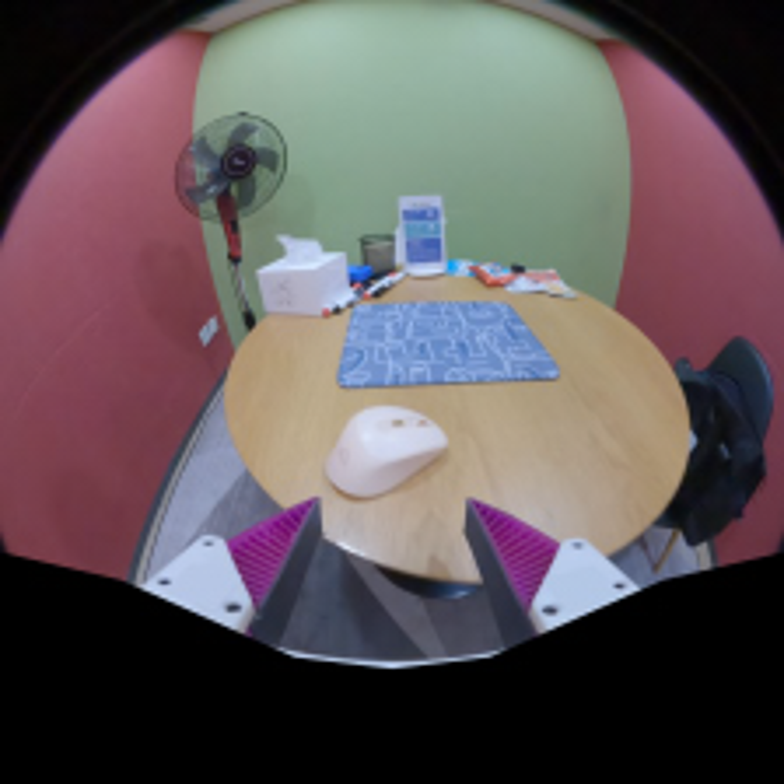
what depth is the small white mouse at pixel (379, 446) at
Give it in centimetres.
around 24.8 cm
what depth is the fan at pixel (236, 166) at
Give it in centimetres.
around 69.6 cm
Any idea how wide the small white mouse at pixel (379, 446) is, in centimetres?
around 9.3 cm
